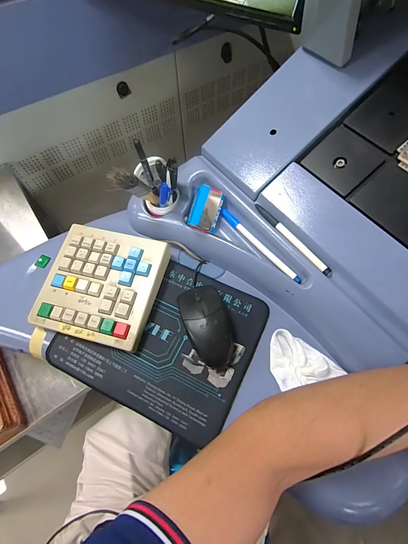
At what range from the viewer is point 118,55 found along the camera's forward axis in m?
0.622

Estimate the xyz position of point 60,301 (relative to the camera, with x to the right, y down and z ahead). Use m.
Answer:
(-0.198, 0.040, 0.375)

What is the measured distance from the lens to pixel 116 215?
470mm

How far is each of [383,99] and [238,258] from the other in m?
0.274

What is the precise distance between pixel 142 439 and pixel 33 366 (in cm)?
24.1

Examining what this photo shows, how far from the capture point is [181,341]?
0.371 meters

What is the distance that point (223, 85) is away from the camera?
0.865m

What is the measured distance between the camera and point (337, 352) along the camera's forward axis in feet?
1.141

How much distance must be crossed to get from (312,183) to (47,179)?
74.6cm

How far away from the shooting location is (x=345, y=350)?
0.342 metres

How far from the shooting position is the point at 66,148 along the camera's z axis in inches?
29.53

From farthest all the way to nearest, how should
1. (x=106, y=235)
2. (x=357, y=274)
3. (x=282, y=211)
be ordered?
(x=106, y=235), (x=282, y=211), (x=357, y=274)

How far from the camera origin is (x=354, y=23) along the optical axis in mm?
318

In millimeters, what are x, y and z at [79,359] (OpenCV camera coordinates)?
(-168, 118, 369)

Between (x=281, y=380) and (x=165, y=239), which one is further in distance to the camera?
(x=165, y=239)

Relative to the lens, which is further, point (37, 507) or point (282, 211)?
point (37, 507)

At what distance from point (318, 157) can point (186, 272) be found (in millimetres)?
242

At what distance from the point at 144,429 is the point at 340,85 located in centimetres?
64.8

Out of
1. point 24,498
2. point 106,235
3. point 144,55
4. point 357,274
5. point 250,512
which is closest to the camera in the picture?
point 250,512

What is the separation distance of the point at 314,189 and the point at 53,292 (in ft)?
1.251

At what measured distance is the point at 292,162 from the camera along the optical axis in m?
0.368

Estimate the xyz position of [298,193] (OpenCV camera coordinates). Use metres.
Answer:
(0.126, -0.104, 0.362)
